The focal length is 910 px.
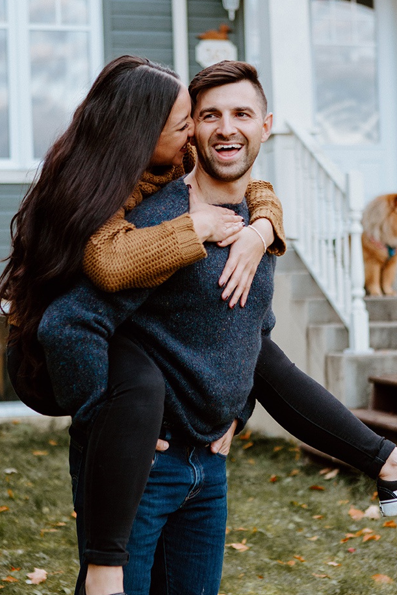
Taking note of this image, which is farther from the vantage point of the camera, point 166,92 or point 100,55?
point 100,55

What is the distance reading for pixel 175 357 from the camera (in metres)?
1.99

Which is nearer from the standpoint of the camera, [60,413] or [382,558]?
[60,413]

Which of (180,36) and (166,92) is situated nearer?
(166,92)

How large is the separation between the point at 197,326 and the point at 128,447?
12.4 inches

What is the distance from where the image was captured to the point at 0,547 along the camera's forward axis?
4.46 metres

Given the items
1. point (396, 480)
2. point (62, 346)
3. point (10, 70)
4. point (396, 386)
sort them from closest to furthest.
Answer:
point (62, 346) < point (396, 480) < point (396, 386) < point (10, 70)

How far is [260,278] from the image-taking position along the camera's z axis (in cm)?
213

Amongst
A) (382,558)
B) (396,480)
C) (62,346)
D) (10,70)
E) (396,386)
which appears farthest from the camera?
(10,70)

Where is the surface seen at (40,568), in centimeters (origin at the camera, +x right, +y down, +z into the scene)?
(-71, 123, 416)

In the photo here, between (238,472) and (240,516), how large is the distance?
0.87m

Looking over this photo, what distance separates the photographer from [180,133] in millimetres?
2081

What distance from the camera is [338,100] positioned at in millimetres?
8819

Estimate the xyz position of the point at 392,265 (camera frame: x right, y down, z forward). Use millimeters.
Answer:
(1438, -236, 6726)

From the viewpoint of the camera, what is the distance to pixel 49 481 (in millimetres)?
5616

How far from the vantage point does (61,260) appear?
6.33ft

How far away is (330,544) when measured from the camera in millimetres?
4460

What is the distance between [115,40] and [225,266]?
6529mm

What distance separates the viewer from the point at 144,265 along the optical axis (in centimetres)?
186

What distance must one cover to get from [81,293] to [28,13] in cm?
668

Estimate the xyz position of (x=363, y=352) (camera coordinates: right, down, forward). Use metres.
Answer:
(1.06, 0.35, 5.83)

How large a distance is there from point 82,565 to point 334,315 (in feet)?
14.8

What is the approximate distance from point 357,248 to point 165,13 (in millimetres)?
3429
